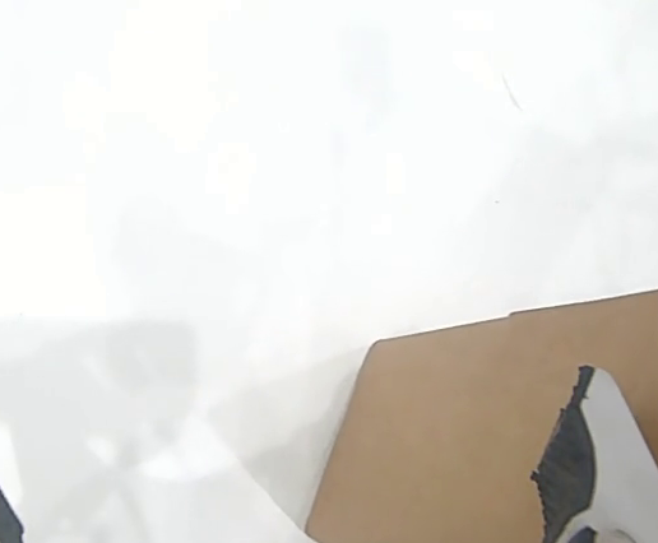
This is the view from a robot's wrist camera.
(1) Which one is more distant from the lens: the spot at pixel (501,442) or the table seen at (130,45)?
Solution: The table seen at (130,45).
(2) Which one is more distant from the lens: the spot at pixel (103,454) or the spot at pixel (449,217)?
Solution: The spot at pixel (449,217).
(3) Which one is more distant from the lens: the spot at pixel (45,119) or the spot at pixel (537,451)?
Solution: The spot at pixel (45,119).
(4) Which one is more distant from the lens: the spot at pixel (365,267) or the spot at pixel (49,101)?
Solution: The spot at pixel (365,267).
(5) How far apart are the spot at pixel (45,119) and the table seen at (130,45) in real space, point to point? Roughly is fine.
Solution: 4 cm.
